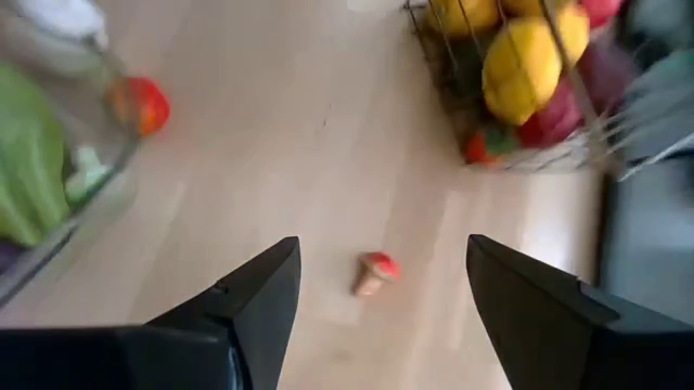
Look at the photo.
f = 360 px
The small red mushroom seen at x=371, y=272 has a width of 29 mm.
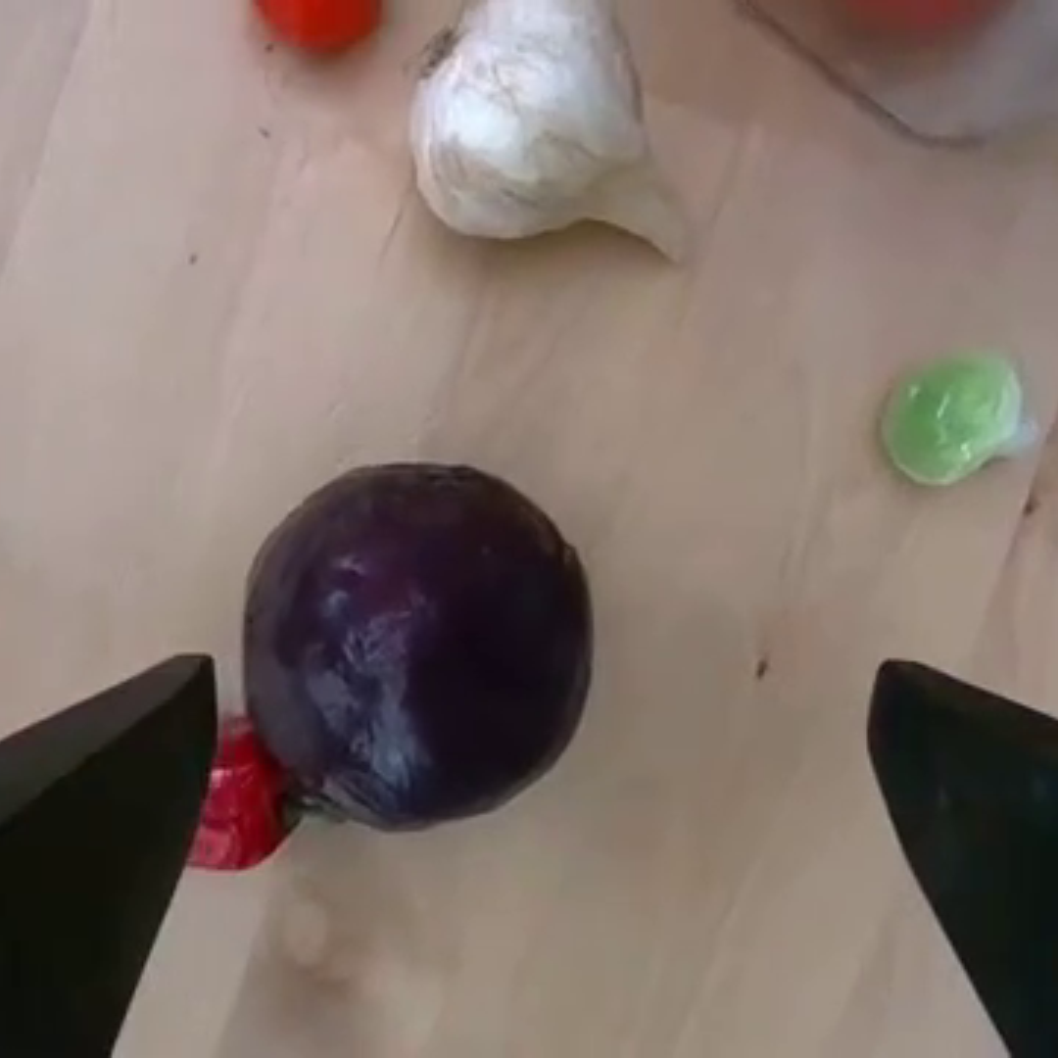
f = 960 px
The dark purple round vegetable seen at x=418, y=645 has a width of 61 mm.
